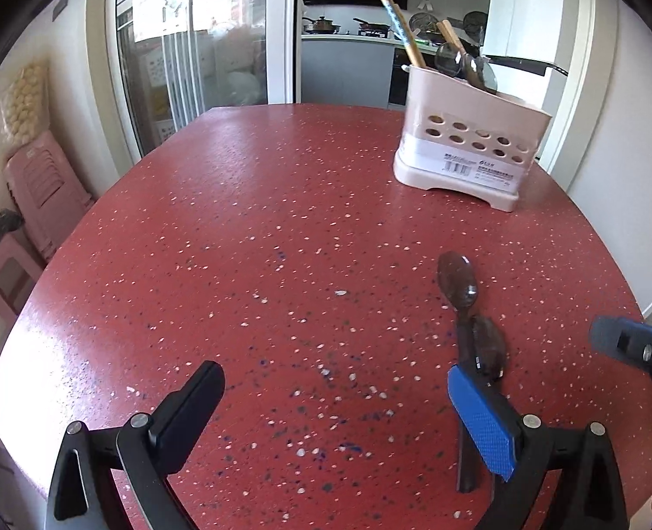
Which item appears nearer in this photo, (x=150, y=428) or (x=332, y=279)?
(x=150, y=428)

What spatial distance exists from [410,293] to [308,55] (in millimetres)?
2101

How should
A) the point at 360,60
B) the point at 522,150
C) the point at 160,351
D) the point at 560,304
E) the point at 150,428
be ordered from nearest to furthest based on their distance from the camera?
the point at 150,428 < the point at 160,351 < the point at 560,304 < the point at 522,150 < the point at 360,60

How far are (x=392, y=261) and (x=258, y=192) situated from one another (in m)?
0.153

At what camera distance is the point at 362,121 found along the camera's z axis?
1.467ft

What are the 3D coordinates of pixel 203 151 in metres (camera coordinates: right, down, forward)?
(-0.188, -0.176, 0.357)

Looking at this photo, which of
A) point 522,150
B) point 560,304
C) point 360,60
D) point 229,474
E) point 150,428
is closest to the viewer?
point 150,428

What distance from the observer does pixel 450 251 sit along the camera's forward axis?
19.4 cm

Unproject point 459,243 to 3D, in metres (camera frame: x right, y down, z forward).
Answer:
(0.119, -0.021, 0.220)

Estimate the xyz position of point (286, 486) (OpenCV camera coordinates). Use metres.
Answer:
(-0.021, 0.107, 0.098)

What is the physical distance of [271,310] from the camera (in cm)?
17.0

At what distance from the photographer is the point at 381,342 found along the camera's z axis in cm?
15.5

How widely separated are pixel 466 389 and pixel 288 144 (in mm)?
366

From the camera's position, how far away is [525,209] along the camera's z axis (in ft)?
0.904

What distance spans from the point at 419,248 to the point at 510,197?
0.508 feet

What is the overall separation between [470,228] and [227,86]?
802 mm

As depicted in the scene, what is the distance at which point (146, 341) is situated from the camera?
149 mm

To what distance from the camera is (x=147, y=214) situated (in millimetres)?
250

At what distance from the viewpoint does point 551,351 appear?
14.3 cm

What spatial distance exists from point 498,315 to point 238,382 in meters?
0.184

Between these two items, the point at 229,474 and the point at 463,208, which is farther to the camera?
the point at 463,208

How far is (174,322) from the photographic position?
16.1 cm

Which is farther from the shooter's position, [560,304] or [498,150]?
[498,150]
